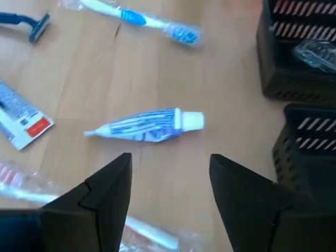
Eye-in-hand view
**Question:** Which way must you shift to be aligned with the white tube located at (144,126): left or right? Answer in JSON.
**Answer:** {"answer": "left"}

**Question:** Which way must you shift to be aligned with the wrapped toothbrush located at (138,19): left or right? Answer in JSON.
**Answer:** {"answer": "left"}

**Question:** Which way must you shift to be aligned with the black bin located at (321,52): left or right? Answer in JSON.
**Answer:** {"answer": "right"}

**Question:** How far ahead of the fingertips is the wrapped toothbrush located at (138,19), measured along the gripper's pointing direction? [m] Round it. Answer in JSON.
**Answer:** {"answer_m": 0.20}

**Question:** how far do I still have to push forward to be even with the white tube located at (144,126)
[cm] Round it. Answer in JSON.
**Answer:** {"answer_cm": 8}

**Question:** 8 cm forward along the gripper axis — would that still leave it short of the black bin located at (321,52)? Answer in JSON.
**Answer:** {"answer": true}

